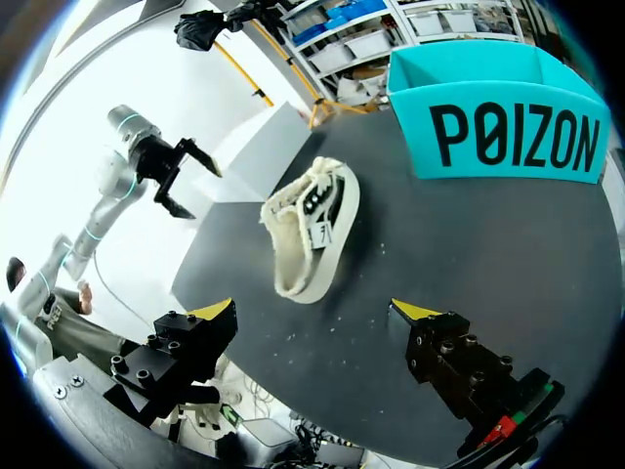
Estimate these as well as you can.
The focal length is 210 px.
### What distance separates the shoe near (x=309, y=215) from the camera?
27.3 centimetres

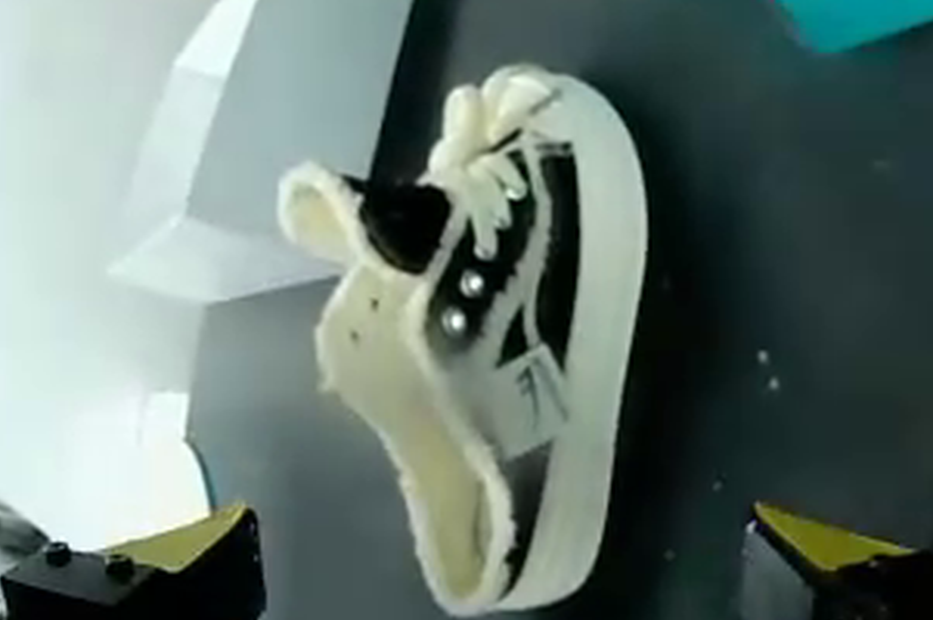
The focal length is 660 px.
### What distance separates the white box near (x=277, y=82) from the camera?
46.9 centimetres

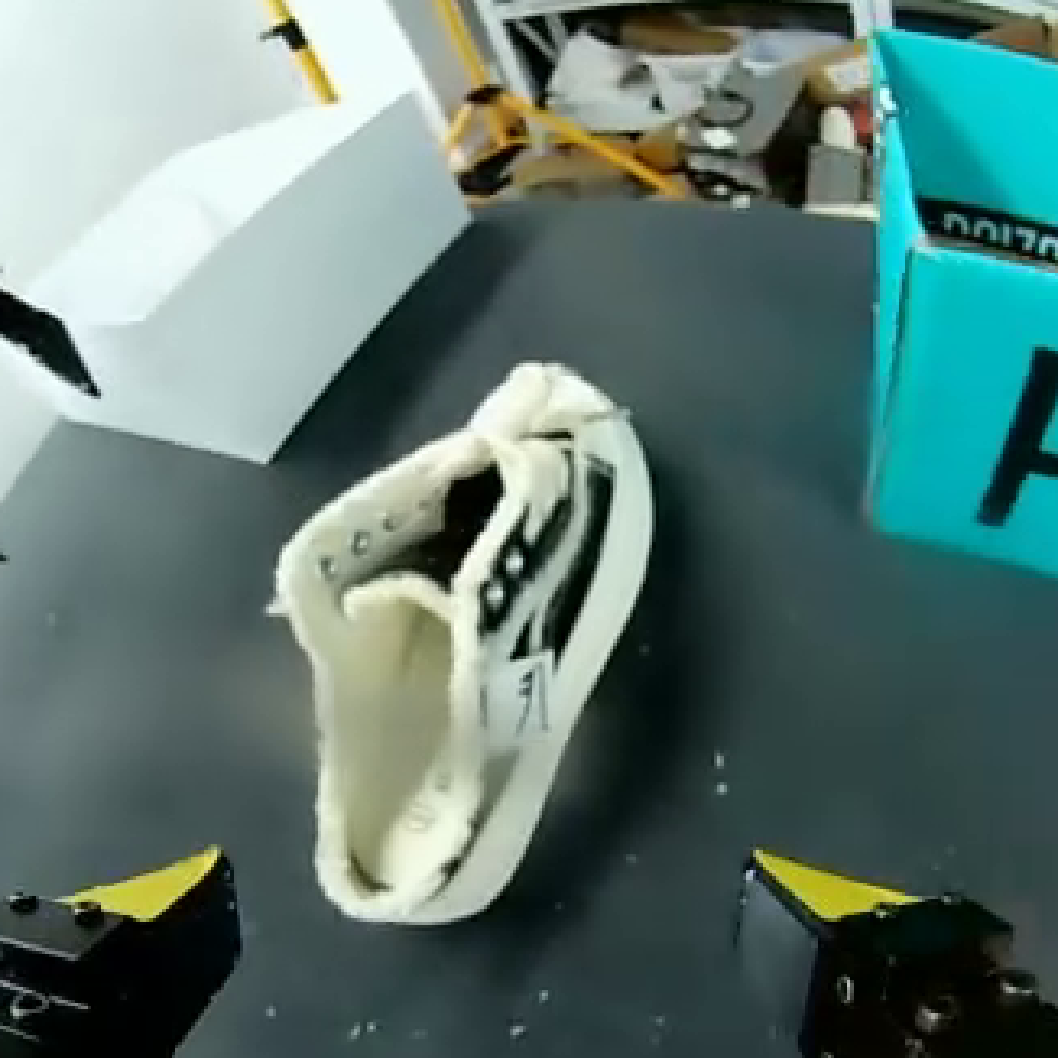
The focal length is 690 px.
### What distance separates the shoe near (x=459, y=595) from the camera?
21.3 centimetres

